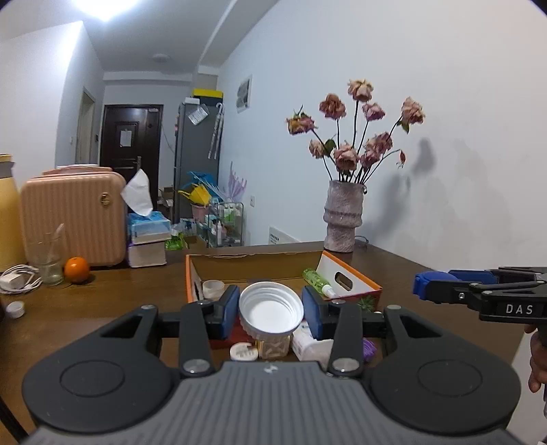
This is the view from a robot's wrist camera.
what depth is the tape roll at (x=213, y=287) at
(in centimetres) Answer in a sentence. -> The tape roll at (x=213, y=287) is at a depth of 50.2 centimeters.
closer to camera: pixel (x=359, y=246) or the pink case at (x=73, y=215)? Answer in a sentence. -> Pixel (x=359, y=246) and the pink case at (x=73, y=215) differ in depth, and the closer of them is the pink case at (x=73, y=215).
Looking at this photo, is the white screw lid at (x=271, y=307) or pixel (x=276, y=180) farther from where the picture was taken? Answer in a sentence. -> Ranking the white screw lid at (x=271, y=307) and pixel (x=276, y=180) by depth, the farther comes out as pixel (x=276, y=180).
How far from the camera would you say the orange cardboard box at (x=355, y=273) is? (in centimetres) Answer in a sentence. -> The orange cardboard box at (x=355, y=273) is at a depth of 49.9 centimeters.
Who is nearer to the camera, the small white cap at (x=243, y=352) or the green bottle at (x=316, y=279)? Answer in a sentence. -> Of the small white cap at (x=243, y=352) and the green bottle at (x=316, y=279), the one in front from the camera's view is the small white cap.
Please identify which of pixel (x=359, y=361) and pixel (x=118, y=83) is nearest the camera. Answer in a sentence. -> Weighing pixel (x=359, y=361) against pixel (x=118, y=83) for camera distance, the nearer is pixel (x=359, y=361).
At what distance from the camera does pixel (x=327, y=102) appear? (in centimetres) Answer in a sentence. -> The scene depth at pixel (x=327, y=102) is 62.3 centimeters.
what is distance of pixel (x=147, y=172) to the camera
(in centimetres) Answer in a sentence. -> The z-distance from the camera to pixel (x=147, y=172) is 424.2 centimeters.
